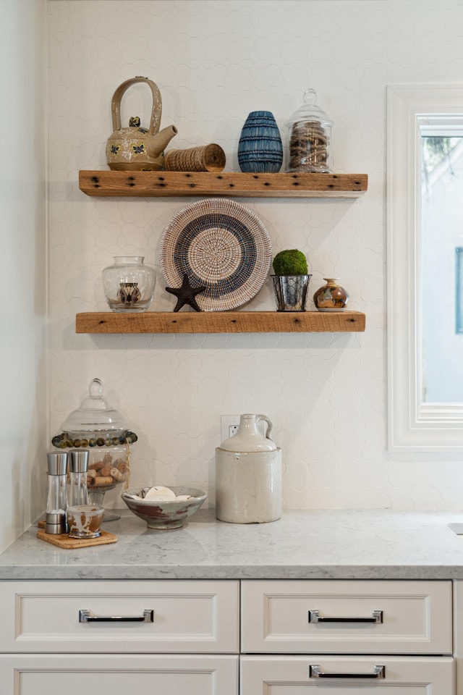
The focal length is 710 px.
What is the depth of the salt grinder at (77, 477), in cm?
194.2
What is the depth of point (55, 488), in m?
1.923
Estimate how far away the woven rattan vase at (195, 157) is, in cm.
214.1
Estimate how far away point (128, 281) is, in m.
2.088
